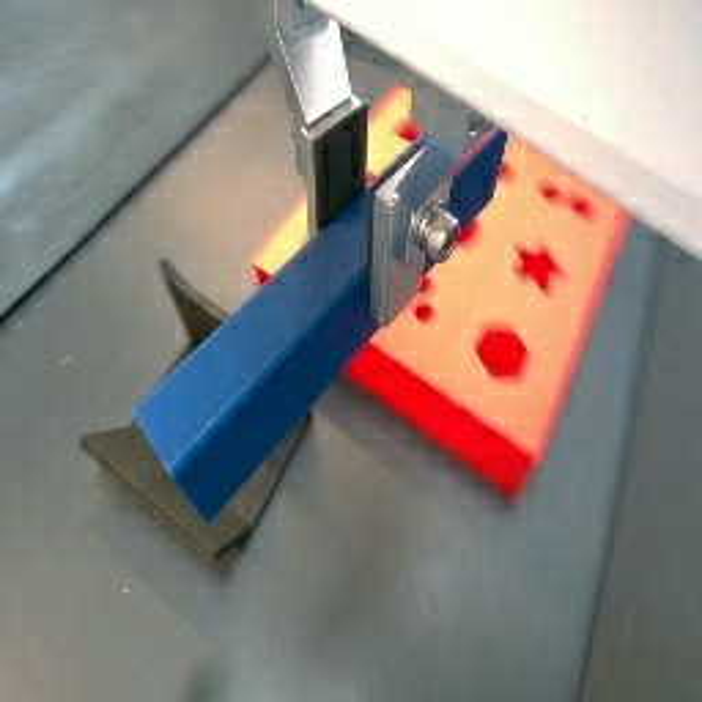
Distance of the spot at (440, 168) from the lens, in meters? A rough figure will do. Around 0.11 meters.
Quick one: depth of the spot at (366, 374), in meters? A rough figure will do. Estimated at 0.33 meters.
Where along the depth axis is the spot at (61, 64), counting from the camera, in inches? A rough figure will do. Looks like 17 inches.
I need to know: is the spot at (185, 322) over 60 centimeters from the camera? no
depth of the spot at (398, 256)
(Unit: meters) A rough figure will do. It's roughly 0.12 meters from the lens.
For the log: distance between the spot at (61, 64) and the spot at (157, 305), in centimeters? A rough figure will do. About 23 centimeters apart.
